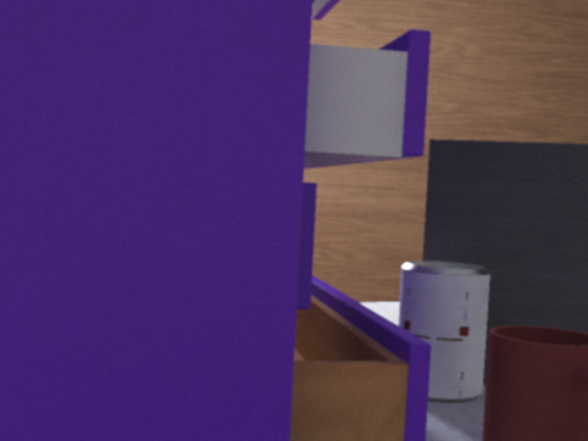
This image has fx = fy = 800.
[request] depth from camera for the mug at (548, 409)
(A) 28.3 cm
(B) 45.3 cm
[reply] B
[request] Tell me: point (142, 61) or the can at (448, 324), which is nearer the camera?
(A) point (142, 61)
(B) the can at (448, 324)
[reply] A
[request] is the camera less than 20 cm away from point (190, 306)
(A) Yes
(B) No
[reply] B
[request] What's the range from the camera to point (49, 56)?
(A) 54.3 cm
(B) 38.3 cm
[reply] B
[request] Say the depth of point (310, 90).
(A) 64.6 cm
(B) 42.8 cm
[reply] B
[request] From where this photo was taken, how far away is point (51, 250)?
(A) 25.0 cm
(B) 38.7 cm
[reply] B
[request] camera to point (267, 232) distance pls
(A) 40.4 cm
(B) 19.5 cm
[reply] A
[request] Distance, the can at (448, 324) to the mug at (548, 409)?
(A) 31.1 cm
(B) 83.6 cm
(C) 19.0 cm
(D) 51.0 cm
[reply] C
